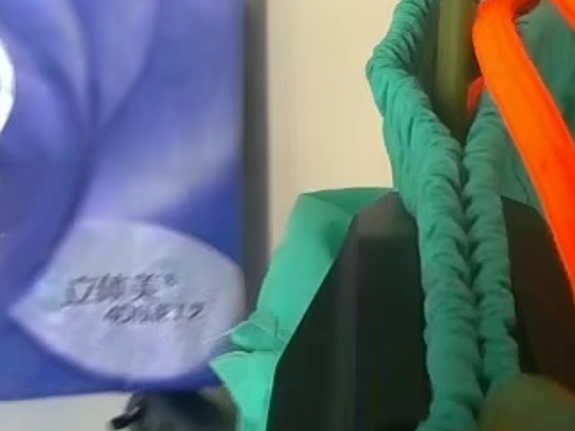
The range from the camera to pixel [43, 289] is 38.2 cm.
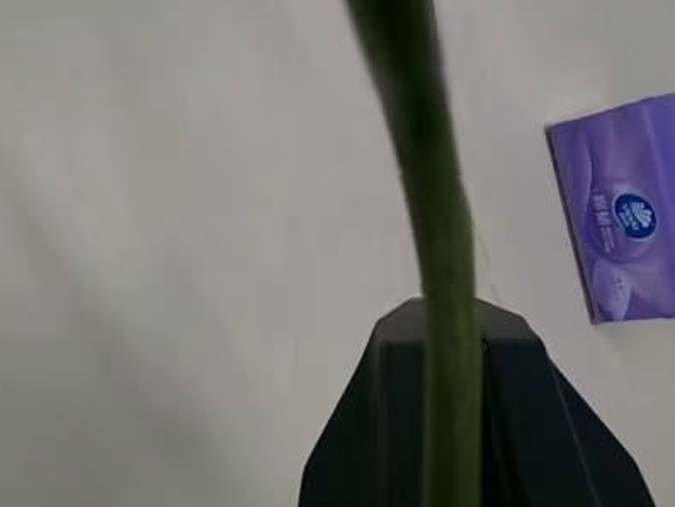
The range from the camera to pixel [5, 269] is 16.6 cm.
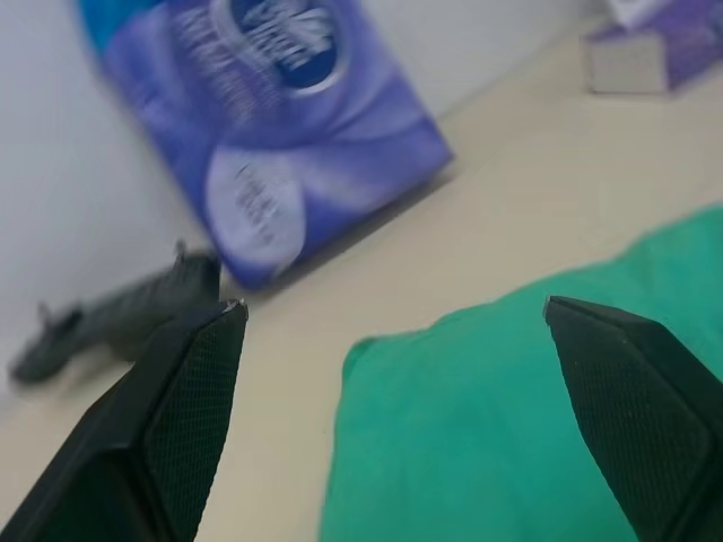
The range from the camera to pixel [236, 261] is 39.8 cm.
